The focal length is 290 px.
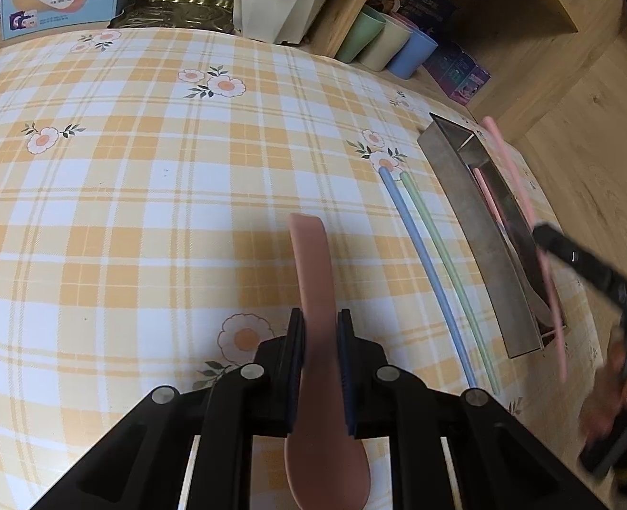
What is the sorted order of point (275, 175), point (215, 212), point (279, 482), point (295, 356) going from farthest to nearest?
point (275, 175), point (215, 212), point (279, 482), point (295, 356)

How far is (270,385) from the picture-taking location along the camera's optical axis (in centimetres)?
7.8

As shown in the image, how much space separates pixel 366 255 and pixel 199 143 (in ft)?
0.49

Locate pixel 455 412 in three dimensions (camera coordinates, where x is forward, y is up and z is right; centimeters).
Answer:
(6.5, -4.3, 3.8)

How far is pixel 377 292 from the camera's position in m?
0.20

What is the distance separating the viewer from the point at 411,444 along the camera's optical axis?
53 millimetres

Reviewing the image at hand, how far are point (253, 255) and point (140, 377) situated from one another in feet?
0.32

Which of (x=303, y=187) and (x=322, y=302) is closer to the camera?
(x=322, y=302)

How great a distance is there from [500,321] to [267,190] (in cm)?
23.9

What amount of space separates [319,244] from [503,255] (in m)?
0.19

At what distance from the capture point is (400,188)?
260 mm

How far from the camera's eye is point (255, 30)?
13.08 inches

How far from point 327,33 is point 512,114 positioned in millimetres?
449

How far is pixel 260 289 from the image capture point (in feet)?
0.54

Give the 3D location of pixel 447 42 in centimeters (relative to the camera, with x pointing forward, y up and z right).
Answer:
(52.7, 52.4, 33.4)

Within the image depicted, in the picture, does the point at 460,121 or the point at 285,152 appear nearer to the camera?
the point at 285,152

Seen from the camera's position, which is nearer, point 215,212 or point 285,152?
point 215,212

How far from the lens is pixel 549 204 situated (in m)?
0.49

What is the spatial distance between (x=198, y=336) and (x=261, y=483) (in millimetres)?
85

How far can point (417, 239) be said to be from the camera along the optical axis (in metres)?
0.23

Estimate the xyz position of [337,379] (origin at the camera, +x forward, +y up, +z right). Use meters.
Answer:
(0.111, -0.051, 0.009)

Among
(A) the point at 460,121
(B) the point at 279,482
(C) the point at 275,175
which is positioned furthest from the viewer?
(A) the point at 460,121

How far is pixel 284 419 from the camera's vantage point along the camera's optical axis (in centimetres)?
6.7
